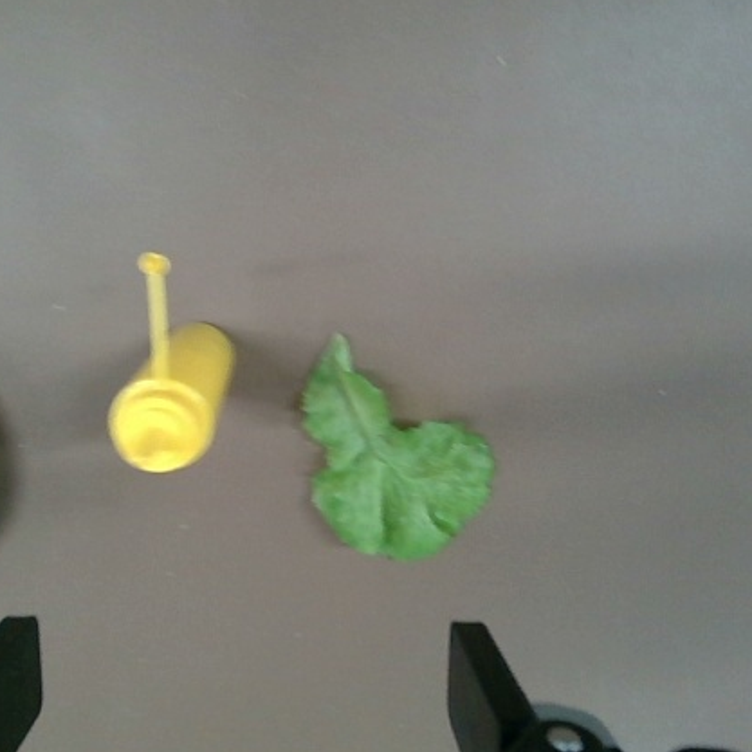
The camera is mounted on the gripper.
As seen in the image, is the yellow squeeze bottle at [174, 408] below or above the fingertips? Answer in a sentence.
In the image, the yellow squeeze bottle at [174, 408] is above the fingertips.
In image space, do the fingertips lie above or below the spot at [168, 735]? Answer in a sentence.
In the image, the fingertips are above the spot at [168, 735].
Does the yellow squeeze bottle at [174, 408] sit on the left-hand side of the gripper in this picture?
Yes.
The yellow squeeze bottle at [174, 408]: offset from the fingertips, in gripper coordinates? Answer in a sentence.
Shift 0.044 m to the left, 0.029 m up and 0.165 m forward.
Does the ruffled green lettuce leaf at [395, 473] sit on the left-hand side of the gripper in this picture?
No.
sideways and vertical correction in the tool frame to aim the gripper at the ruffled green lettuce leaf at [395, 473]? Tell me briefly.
Shift 0.082 m to the right and 0.038 m down.
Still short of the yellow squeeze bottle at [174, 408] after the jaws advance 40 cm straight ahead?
No.
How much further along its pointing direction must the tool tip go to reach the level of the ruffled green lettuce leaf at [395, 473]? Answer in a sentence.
The remaining forward travel before the fingers are even with the ruffled green lettuce leaf at [395, 473] is 0.311 m.
